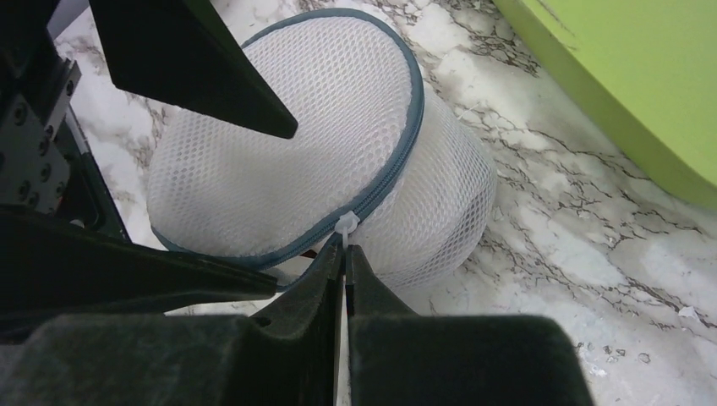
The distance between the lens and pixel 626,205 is 0.242 meters.
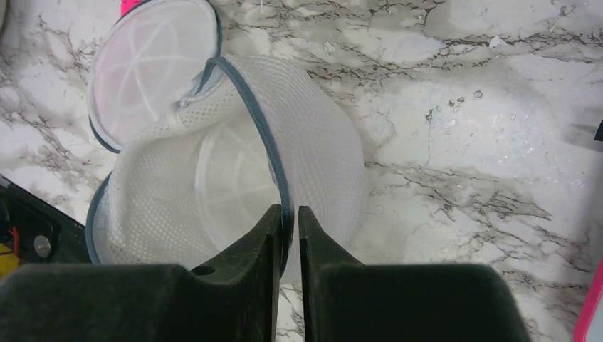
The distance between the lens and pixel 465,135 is 0.228 meters.
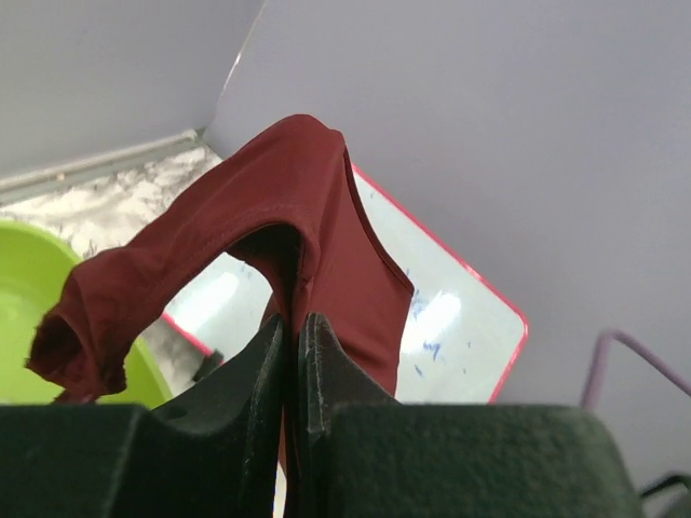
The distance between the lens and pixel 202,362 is 0.508 meters.
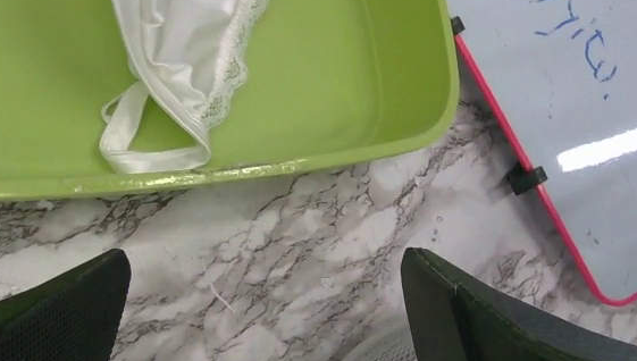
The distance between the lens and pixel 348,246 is 0.369 meters.
